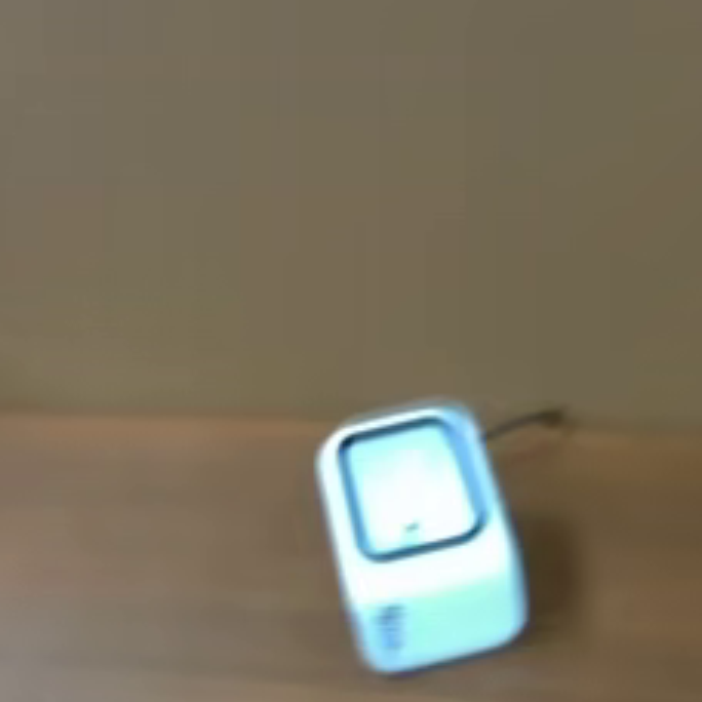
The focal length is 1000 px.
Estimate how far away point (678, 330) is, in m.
0.62
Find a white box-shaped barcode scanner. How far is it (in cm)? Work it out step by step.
Pixel: (420, 531)
Edge pixels: (389, 409), (452, 660)
Size in pixels = sqrt((452 - 389)^2 + (660 - 409)^2) = 259 px
Physical size: about 14.3 cm
Distance from the camera = focal length * physical size / size in pixels = 1000 * 14.3 / 259 = 55.2 cm
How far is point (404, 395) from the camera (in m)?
0.70
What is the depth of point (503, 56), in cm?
53.9
